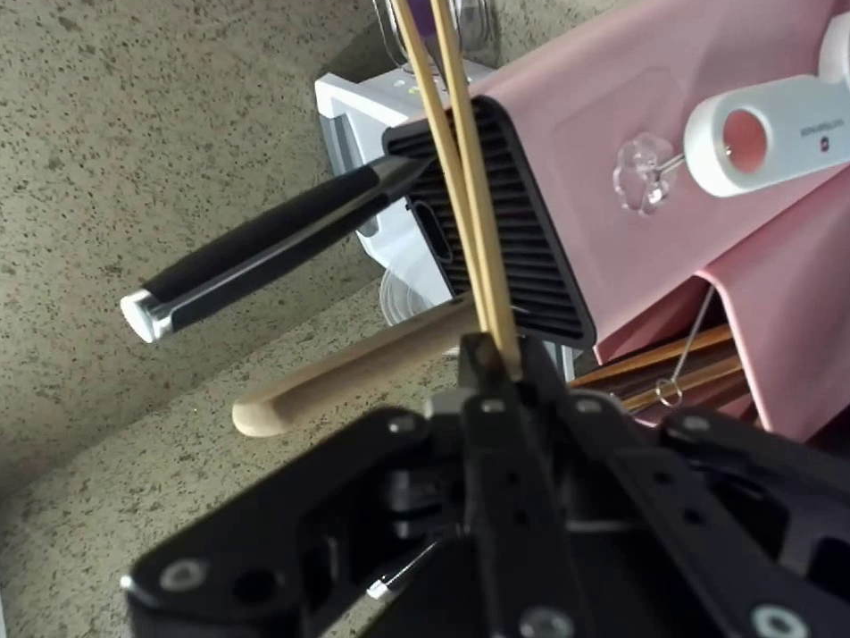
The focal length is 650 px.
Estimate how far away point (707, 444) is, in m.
0.115
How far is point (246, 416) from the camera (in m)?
0.244
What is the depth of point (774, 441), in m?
0.116
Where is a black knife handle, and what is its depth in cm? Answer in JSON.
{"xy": [270, 250], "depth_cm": 21.6}
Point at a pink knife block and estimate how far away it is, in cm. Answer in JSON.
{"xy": [612, 140], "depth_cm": 21.3}
